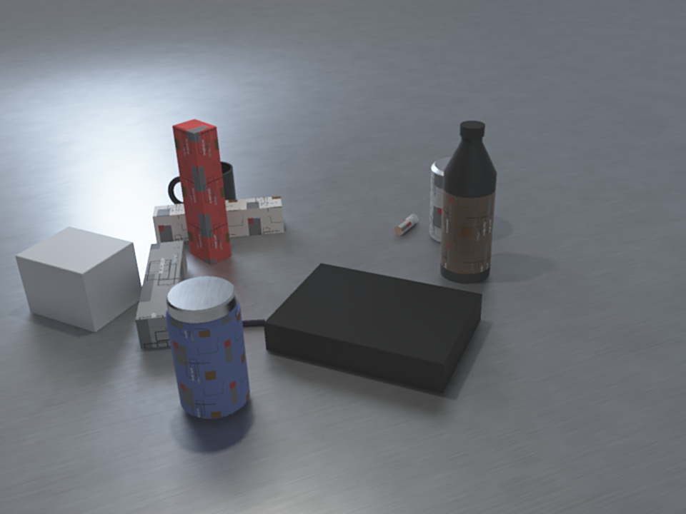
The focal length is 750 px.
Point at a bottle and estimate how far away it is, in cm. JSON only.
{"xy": [468, 208], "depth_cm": 92.7}
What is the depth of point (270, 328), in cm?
84.3
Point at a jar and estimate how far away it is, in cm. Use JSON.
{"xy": [208, 346], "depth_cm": 71.2}
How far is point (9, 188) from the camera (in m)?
1.309
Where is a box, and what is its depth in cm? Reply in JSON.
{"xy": [81, 278], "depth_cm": 87.0}
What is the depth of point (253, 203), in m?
1.116
